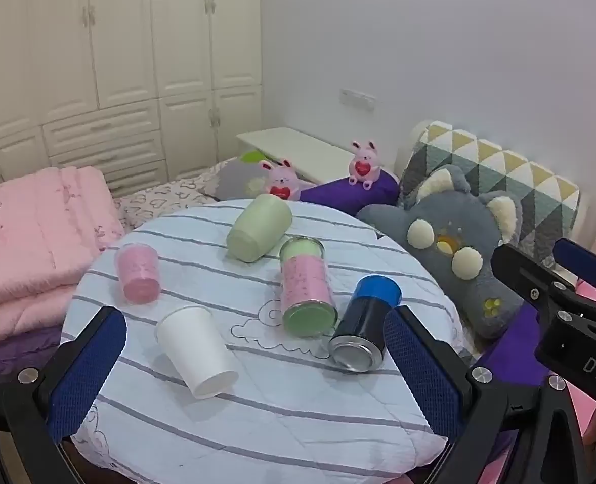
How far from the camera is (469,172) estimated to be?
0.920 meters

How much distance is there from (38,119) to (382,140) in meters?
1.955

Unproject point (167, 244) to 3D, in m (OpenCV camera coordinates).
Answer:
(-0.224, 0.006, 0.506)

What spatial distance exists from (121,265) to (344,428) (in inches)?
13.67

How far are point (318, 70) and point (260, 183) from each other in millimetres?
815

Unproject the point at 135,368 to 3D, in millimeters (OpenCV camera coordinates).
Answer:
(-183, 153, 306)

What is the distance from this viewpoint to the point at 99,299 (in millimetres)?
383

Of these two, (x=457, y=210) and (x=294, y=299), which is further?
(x=457, y=210)

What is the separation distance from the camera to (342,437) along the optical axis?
0.264 meters

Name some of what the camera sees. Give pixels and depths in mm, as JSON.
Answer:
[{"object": "black-and-blue cup", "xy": [366, 323], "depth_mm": 324}, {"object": "pink-and-green cup", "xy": [306, 288], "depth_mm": 361}, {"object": "folded pink quilt", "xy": [2, 255], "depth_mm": 615}, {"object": "white paper cup", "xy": [197, 354], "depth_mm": 281}, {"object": "round table", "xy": [260, 433], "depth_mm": 266}, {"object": "grey plush toy", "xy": [457, 240], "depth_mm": 835}]

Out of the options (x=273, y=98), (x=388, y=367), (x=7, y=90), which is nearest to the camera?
(x=388, y=367)

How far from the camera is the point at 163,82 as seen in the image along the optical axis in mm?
1661

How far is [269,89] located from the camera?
204.2cm

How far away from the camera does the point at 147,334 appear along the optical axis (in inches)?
13.84

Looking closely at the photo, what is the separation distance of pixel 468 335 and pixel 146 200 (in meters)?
1.525

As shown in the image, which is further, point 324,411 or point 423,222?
point 423,222

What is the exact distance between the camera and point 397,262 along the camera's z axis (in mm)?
508

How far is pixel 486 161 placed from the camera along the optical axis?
89.8 cm
